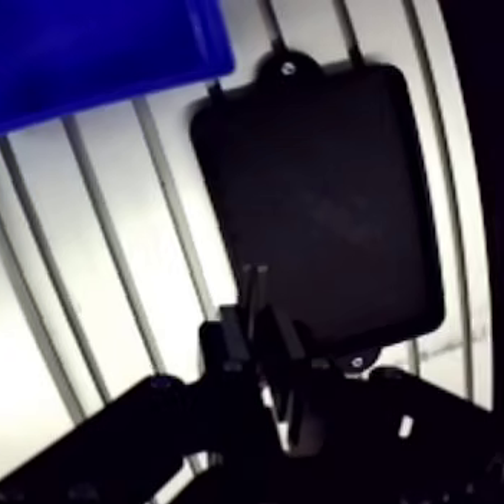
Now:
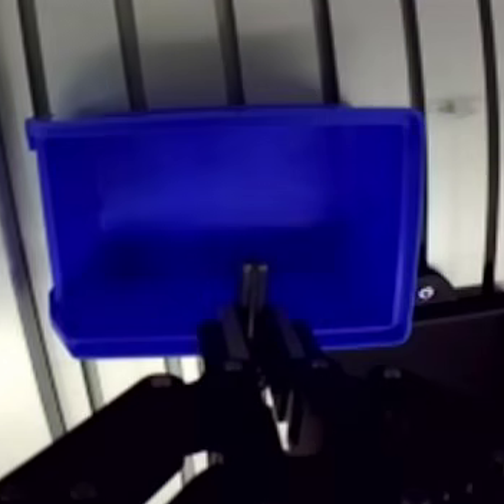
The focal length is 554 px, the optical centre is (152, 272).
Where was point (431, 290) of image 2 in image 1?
[293, 66]
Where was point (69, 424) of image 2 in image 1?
[17, 255]
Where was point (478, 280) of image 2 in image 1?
[345, 55]
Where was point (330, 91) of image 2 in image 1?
out of view
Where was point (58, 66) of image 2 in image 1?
out of view
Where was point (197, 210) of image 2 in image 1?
[75, 41]
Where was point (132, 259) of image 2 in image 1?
[35, 91]
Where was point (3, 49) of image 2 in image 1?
out of view
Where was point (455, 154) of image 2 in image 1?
out of view
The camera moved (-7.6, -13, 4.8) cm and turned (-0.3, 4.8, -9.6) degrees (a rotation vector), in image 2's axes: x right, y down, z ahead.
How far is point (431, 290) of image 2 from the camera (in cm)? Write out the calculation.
In image 1: (293, 66)
Lens distortion: too large to triangulate
Depth by eye ≈ 28.7 cm
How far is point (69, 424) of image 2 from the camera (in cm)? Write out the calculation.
In image 1: (17, 255)
Lens distortion: too large to triangulate
Depth by eye ≈ 34.1 cm
